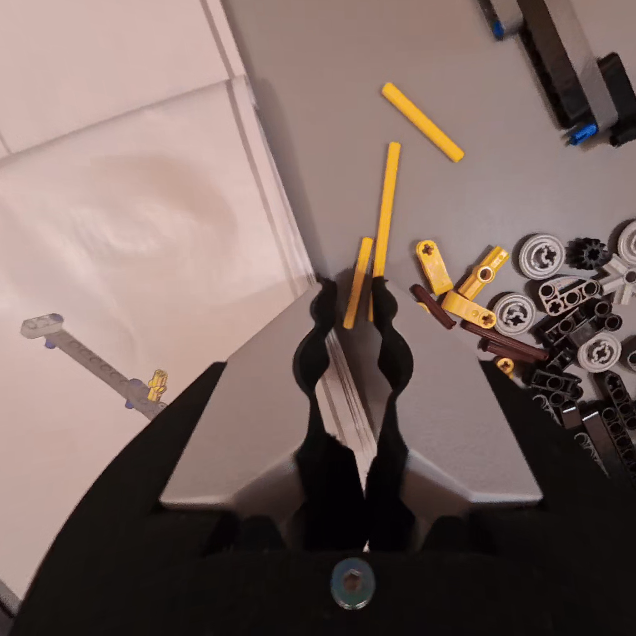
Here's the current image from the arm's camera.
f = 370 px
Say whether the open instruction booklet seen at 87,222 is located less than 9 cm from the camera that shot this. Return a boolean.
false
From this vantage point, how far off is the table seen at 347,10?
The depth is 13.6 cm.
Range to the built beam assembly seen at 550,19?
It's about 12.3 cm away.
